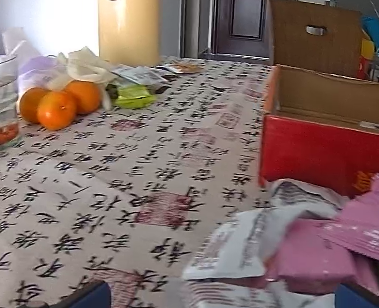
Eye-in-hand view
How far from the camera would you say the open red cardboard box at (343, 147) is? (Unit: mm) 273
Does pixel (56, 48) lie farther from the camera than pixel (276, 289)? yes
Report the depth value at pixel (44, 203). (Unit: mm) 290
